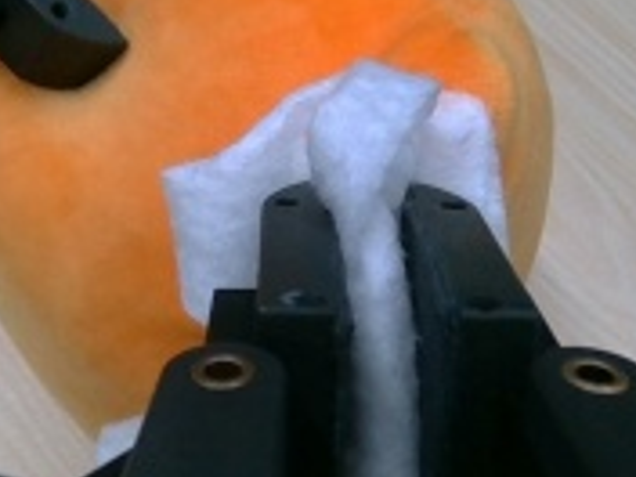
Kindly provide the distance between pixel [489, 66] and pixel [334, 294]. Give it in cm. Format: JSON Answer: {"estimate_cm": 5.6}
Depth of pixel [489, 66] from the viewer? Give it in cm. Format: JSON Answer: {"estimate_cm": 11.7}
Determine the distance from pixel [395, 308] to pixel [258, 37]. Give it in cm. Format: JSON Answer: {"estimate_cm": 5.1}
Looking at this photo, is pixel [334, 294] or pixel [258, 37] farther from where the picture was taken? Format: JSON Answer: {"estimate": "pixel [258, 37]"}
In terms of depth, which comes first from the camera: pixel [113, 189] or pixel [594, 276]? Format: JSON Answer: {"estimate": "pixel [113, 189]"}
Compute the depth of pixel [395, 308] in camera coordinates. Give it in cm. Format: JSON Answer: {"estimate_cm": 9.0}
Using depth, how far is pixel [193, 19] from pixel [594, 276]? Give it in cm. Format: JSON Answer: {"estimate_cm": 14.6}
What's the camera depth reading for pixel [193, 19]? Give it in cm. Format: JSON Answer: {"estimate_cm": 12.5}
